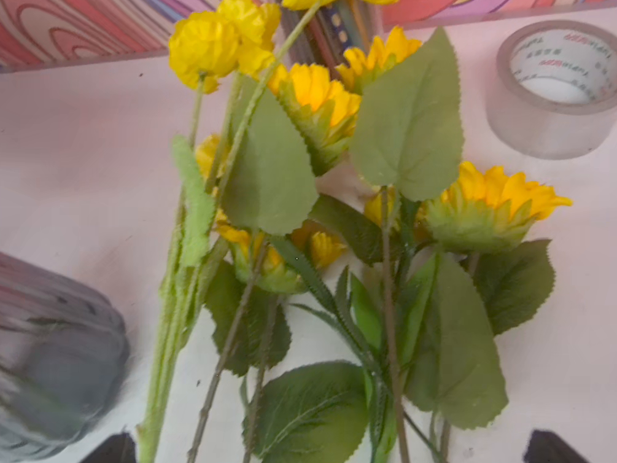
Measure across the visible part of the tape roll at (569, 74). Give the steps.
True size: about 11.1 cm
Edges: (545, 158), (579, 22)
Size in the image = sqrt((579 - 545)^2 + (158 - 22)^2) = 140 px
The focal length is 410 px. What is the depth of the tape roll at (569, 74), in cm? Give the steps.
Distance = focal length * true size / size in the image = 410 * 11.1 / 140 = 32.5 cm
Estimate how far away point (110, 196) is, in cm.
37.3
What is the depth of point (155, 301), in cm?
31.4
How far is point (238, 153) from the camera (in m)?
0.255
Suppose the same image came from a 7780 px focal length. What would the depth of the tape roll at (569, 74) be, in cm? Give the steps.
Distance = focal length * true size / size in the image = 7780 * 11.1 / 140 = 616.8 cm
